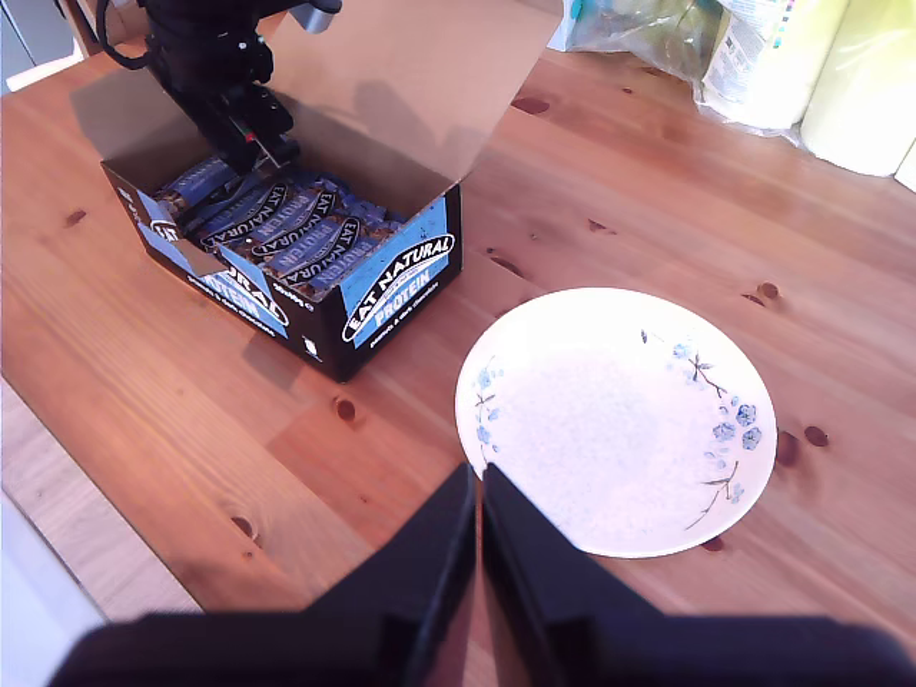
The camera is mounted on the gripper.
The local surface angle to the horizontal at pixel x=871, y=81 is 90 degrees.
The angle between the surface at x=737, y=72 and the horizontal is 82 degrees.
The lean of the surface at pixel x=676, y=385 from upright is 80 degrees.
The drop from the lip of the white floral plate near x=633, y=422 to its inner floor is 3 centimeters.
